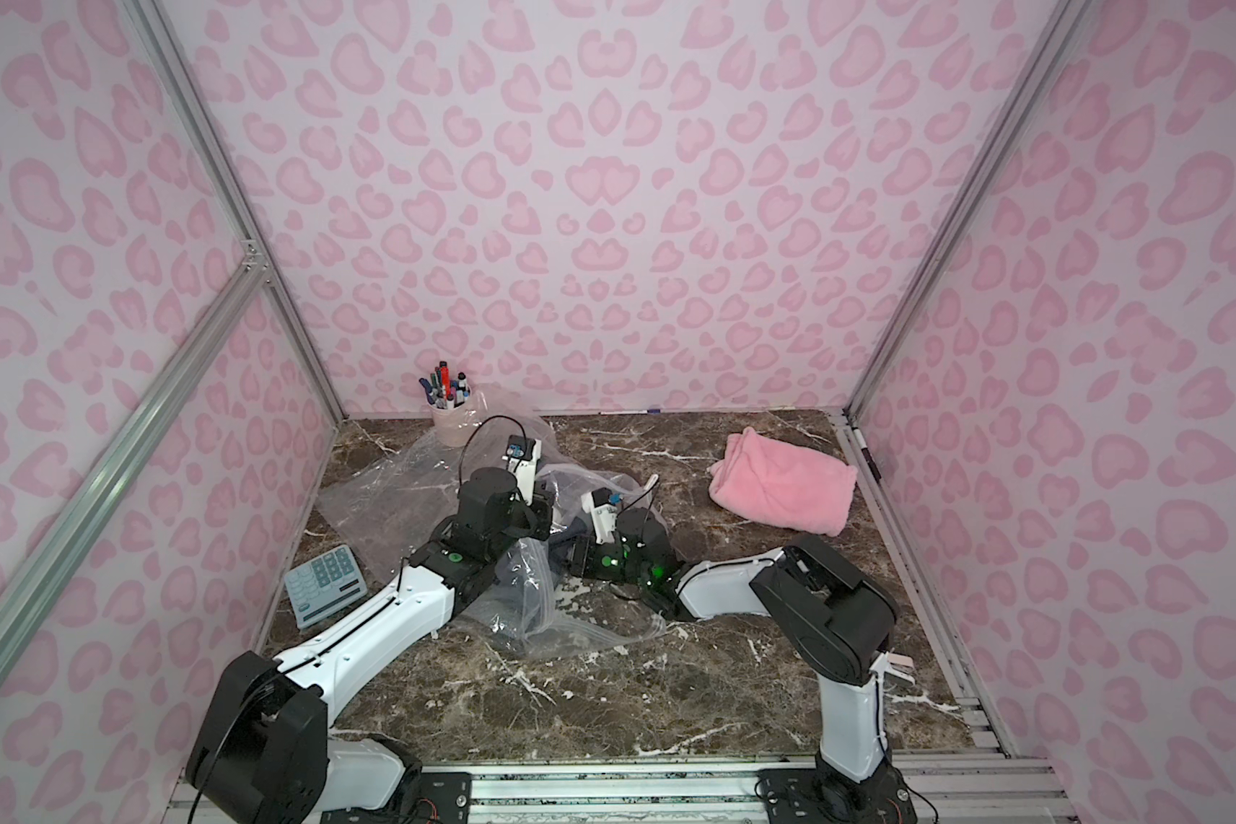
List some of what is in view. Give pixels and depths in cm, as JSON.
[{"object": "pink fluffy blanket", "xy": [770, 481], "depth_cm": 106.2}]
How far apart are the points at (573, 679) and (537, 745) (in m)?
0.109
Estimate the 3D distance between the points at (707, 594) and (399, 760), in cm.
42.7
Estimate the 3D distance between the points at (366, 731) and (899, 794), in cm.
76.9
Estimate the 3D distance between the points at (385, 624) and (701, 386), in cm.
92.1
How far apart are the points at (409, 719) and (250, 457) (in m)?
0.525
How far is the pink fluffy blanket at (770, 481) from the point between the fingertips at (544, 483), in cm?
48.7
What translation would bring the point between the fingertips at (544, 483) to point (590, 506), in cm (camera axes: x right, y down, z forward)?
7.3, 3.9, 3.8
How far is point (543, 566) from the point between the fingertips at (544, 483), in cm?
12.9
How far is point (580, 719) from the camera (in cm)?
82.5
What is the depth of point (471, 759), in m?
0.790
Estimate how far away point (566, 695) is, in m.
0.846
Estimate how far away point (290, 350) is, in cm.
108.6
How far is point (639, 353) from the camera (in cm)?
115.0
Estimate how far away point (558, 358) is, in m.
1.161
